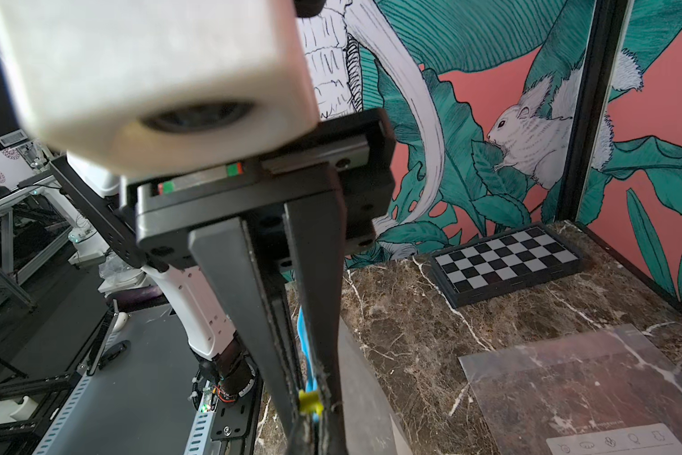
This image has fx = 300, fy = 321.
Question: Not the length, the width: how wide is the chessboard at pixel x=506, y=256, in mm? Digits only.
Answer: 123

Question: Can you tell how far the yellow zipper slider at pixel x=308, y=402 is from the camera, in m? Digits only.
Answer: 0.095

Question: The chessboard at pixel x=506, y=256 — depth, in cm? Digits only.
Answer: 61.1

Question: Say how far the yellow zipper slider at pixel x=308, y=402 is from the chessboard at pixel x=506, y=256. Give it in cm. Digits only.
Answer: 65.0

